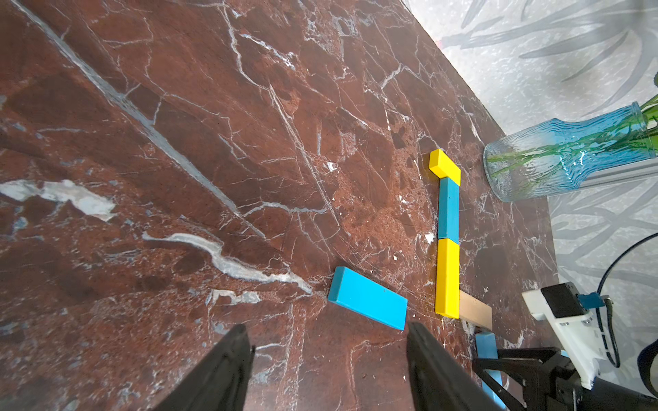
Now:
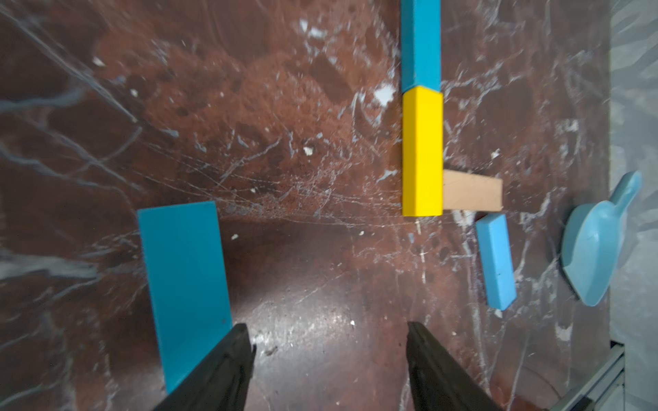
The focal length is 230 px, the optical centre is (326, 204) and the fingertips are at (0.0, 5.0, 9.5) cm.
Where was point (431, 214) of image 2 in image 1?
[452, 316]
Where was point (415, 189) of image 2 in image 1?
[445, 296]
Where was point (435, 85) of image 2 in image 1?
[456, 239]
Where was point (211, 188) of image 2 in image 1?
[356, 264]
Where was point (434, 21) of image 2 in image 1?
[456, 207]
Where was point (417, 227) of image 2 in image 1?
[442, 324]
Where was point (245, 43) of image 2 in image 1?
[378, 201]
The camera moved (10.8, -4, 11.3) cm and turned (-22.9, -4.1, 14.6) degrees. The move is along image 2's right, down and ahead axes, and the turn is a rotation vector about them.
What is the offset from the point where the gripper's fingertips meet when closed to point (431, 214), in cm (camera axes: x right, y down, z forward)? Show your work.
In image 1: (452, 316)
Lens distortion: small
Without the rotation = (452, 316) rotated by (22.9, 4.1, -14.6) degrees = (476, 185)
Shift in x = 476 − 431 = 45 px
Pixels from centre = 476 − 326 = 150 px
Depth = (focal length × move right − pixels from centre × move ahead) / shift = (230 × 10.8 − 150 × 11.3) / 45 = (2484 − 1695) / 45 = 789 / 45 = 17.5 cm
Right of the camera = (x − centre x) × depth / focal length = (431 − 326) × 17.5 / 230 = 8.0 cm
Down from the camera = (y − centre y) × depth / focal length = (214 − 204) × 17.5 / 230 = 0.8 cm
From the fingertips = (right, down, depth) − fingertips = (8.0, 0.8, 17.5) − (0.0, 5.0, 9.5) = (8.0, -4.2, 8.0) cm
If I closed now, would that point be between the fingertips? no
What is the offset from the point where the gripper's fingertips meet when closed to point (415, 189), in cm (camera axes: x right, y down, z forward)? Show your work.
In image 1: (445, 296)
Lens distortion: small
Without the rotation = (445, 296) rotated by (22.9, 4.1, -14.6) degrees = (468, 168)
Shift in x = 468 − 415 = 53 px
Pixels from centre = 468 − 326 = 142 px
Depth = (focal length × move right − pixels from centre × move ahead) / shift = (230 × 10.8 − 142 × 11.3) / 53 = (2484 − 1604.6) / 53 = 879.4 / 53 = 16.6 cm
Right of the camera = (x − centre x) × depth / focal length = (415 − 326) × 16.6 / 230 = 6.4 cm
Down from the camera = (y − centre y) × depth / focal length = (189 − 204) × 16.6 / 230 = -1.1 cm
From the fingertips = (right, down, depth) − fingertips = (6.4, -1.1, 16.6) − (0.0, 5.0, 9.5) = (6.4, -6.1, 7.1) cm
If I closed now, would that point be between the fingertips? no
